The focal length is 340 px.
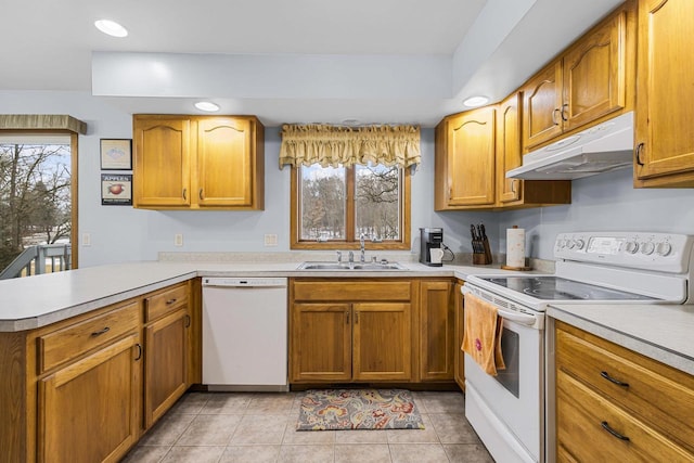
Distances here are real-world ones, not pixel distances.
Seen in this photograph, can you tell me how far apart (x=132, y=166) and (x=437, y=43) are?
2.63 metres

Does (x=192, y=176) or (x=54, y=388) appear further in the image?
(x=192, y=176)

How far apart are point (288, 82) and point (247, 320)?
169 centimetres

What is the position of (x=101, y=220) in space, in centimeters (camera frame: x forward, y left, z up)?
(298, 217, 10)

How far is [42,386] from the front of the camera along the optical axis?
1.16 metres

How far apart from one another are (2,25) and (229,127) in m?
1.37

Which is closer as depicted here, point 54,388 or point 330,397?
point 54,388

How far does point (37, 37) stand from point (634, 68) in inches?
129

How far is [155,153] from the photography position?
2639 mm

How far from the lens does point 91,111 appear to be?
9.74 feet

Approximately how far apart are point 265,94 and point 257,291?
1.37 m

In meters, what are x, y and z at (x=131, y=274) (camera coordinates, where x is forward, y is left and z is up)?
(2.12, 1.35, -0.27)

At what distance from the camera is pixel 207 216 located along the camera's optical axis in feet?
9.81

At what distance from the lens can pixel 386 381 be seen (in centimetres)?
242

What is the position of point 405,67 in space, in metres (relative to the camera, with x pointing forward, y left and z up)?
(2.36, -0.40, 1.14)

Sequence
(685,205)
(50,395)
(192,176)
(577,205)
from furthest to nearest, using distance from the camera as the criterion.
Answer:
1. (192,176)
2. (577,205)
3. (685,205)
4. (50,395)

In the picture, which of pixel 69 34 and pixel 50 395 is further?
pixel 69 34

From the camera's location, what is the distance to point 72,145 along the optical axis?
2.94 meters

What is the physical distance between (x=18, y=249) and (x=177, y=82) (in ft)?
7.34

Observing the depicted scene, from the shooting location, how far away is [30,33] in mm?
2105

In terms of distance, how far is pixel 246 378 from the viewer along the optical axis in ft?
7.86

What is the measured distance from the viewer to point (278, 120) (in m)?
2.81

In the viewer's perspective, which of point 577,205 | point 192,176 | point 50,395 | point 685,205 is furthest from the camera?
point 192,176
